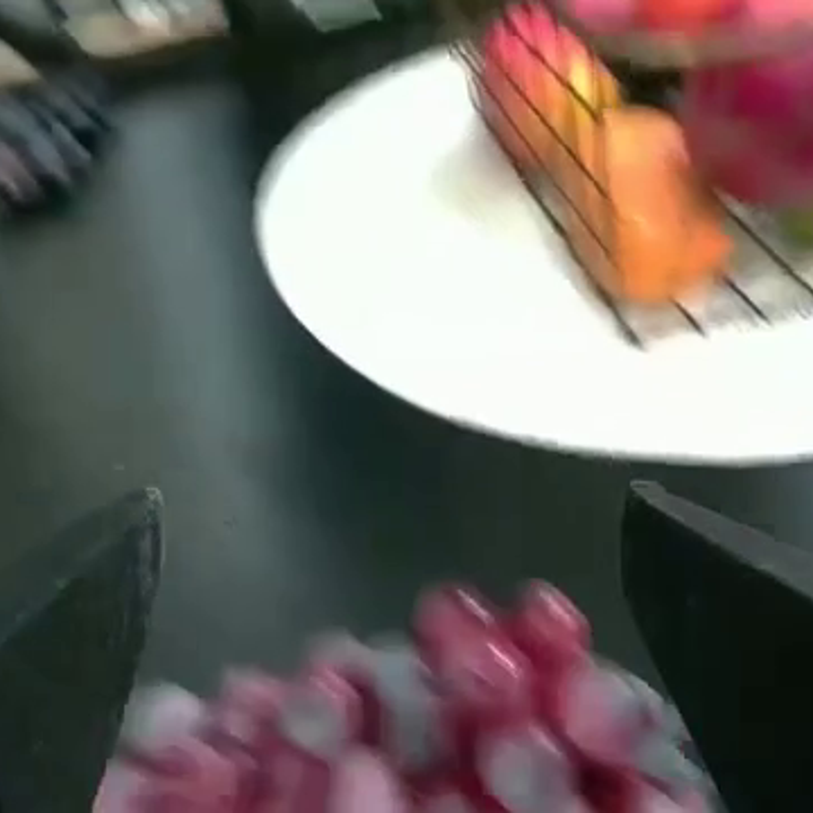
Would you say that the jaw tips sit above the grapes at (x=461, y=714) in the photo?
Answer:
Yes.
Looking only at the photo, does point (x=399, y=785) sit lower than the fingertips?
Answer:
Yes.
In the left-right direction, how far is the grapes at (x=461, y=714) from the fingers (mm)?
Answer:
My estimate is 15 mm right.
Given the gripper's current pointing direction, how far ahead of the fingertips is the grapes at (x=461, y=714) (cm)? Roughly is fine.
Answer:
2 cm ahead.
